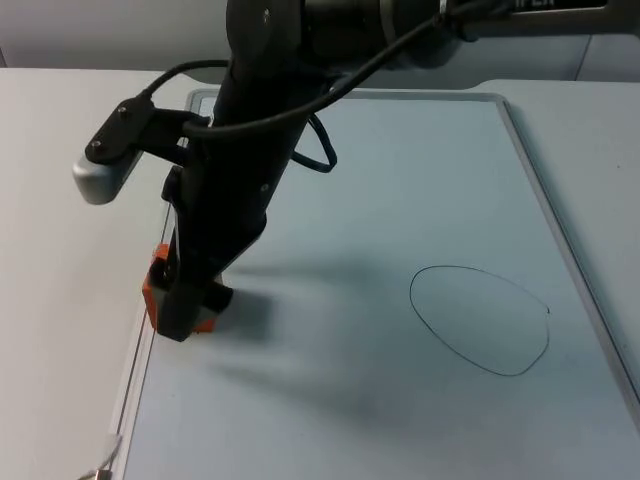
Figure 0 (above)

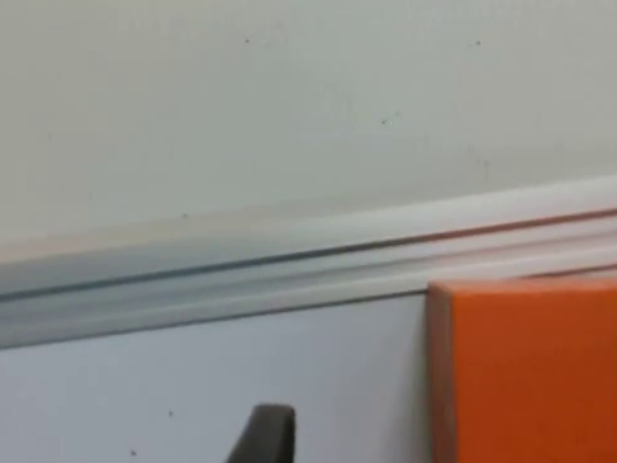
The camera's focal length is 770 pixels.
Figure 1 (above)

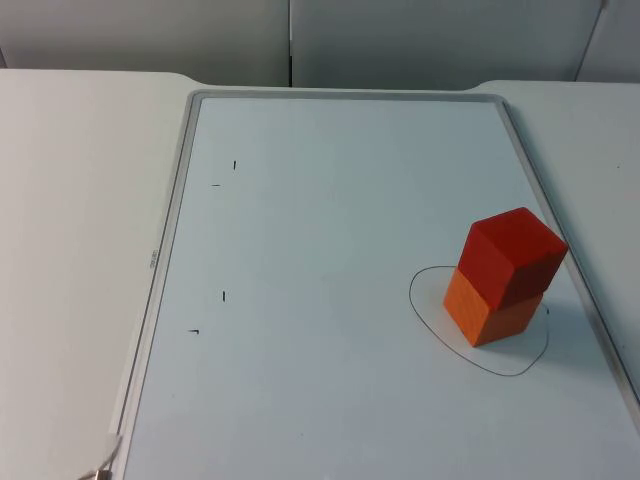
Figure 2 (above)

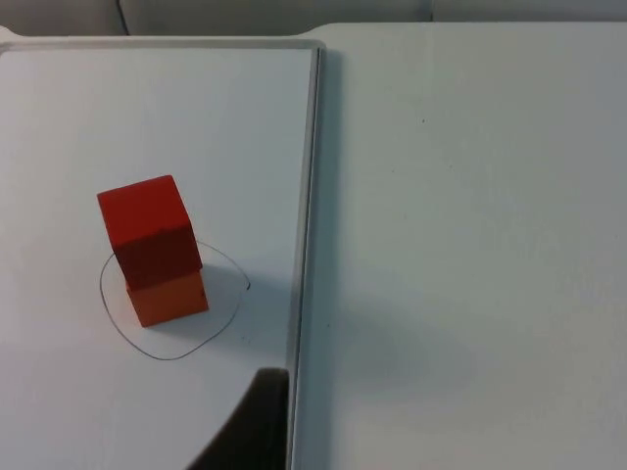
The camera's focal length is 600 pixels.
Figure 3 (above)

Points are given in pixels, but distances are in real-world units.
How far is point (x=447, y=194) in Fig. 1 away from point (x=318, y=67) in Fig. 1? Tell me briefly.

~37 millimetres

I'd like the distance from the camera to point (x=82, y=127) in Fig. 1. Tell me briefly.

About 161 millimetres.

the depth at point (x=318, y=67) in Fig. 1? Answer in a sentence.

I'd estimate 158 millimetres.

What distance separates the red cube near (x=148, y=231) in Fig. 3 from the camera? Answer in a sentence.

It's 372 millimetres away.

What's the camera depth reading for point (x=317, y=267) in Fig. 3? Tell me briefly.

Around 482 millimetres.

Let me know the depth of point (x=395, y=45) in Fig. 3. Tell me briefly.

Depth: 685 millimetres.

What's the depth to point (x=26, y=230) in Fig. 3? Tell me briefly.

Maybe 513 millimetres.

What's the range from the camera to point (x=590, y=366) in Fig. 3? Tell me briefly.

Around 415 millimetres.

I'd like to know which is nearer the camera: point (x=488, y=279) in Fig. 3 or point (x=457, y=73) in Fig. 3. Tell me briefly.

Should be point (x=488, y=279) in Fig. 3.

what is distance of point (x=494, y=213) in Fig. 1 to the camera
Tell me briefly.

Close to 151 millimetres.

